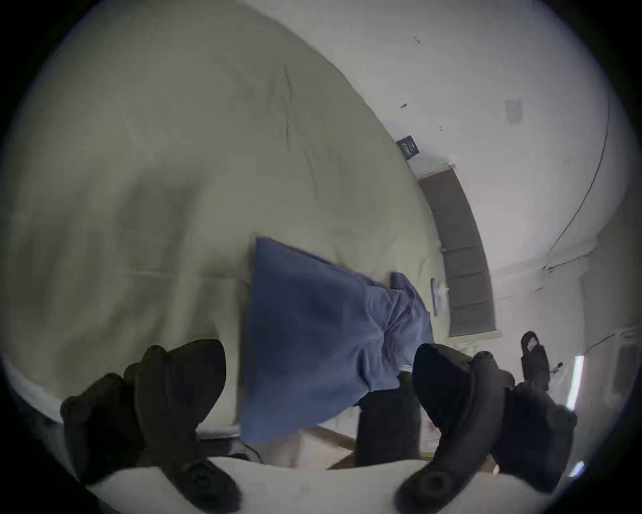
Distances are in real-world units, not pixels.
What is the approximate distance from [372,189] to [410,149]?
42.79 inches

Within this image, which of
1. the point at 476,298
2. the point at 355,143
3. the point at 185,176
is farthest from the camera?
the point at 476,298

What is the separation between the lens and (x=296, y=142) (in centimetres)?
19.8

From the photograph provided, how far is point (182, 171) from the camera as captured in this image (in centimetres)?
9.6

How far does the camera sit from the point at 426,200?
1.126 meters

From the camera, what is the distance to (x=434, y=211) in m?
1.087

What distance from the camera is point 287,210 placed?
0.543 ft

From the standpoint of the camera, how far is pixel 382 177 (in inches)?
17.64

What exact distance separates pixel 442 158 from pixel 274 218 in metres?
1.526

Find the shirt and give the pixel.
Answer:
(312,331)

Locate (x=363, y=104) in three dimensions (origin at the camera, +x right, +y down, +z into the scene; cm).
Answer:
(19.4, -71.0, 67.8)

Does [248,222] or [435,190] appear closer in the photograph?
[248,222]

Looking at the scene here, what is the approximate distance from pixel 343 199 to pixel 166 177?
21.1 centimetres

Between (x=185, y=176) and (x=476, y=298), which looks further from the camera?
(x=476, y=298)

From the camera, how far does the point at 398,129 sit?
959mm

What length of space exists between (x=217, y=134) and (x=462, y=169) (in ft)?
5.641

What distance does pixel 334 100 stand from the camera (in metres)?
0.367

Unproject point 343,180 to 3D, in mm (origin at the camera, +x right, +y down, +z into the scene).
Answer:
(33, -116, 267)
